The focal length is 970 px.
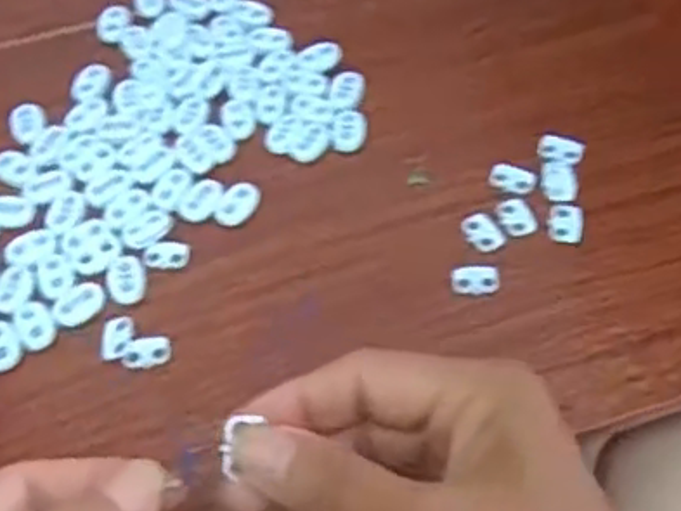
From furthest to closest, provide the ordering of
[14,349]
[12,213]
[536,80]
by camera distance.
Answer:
[536,80] > [12,213] > [14,349]

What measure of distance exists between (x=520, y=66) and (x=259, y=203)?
0.517 feet

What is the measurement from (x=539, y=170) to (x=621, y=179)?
4.0 cm

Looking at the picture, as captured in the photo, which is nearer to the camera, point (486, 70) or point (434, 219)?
point (434, 219)

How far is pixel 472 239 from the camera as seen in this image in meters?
0.425

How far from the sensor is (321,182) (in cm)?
44.5

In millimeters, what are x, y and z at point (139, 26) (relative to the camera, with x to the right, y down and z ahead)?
(-104, -118, 498)

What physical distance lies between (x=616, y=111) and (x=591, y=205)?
2.39 inches

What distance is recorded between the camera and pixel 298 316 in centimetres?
41.0

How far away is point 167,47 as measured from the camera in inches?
19.31

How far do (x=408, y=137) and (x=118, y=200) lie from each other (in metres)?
0.138

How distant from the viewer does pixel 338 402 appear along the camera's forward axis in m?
0.279

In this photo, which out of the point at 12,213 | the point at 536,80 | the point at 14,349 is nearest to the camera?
the point at 14,349

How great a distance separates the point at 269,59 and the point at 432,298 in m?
0.157

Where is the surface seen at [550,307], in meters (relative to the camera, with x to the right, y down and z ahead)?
(0.088, 0.022, 0.408)

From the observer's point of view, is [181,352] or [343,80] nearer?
[181,352]

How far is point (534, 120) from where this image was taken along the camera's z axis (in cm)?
47.2

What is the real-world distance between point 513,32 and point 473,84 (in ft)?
0.152

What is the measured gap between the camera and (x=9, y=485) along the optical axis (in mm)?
276

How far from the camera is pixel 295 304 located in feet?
1.358

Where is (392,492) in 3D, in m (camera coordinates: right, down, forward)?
(0.013, 0.061, 0.250)

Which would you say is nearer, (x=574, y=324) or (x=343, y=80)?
(x=574, y=324)

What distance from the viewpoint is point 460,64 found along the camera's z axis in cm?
49.3
